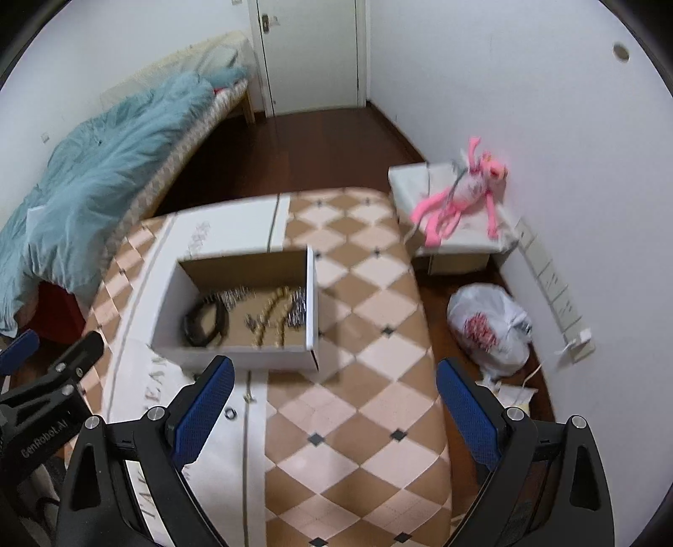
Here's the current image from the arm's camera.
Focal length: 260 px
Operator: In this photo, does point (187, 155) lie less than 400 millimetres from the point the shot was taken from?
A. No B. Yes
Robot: A. No
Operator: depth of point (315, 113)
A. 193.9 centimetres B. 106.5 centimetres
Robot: A. 193.9 centimetres
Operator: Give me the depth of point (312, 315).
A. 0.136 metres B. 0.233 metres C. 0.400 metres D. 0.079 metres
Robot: B. 0.233 metres
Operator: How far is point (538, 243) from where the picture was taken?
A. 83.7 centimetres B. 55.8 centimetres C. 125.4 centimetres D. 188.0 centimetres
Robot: B. 55.8 centimetres
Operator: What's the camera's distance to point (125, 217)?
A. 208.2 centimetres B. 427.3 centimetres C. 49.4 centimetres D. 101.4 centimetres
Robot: C. 49.4 centimetres
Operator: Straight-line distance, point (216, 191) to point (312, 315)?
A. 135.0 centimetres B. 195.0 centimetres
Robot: A. 135.0 centimetres
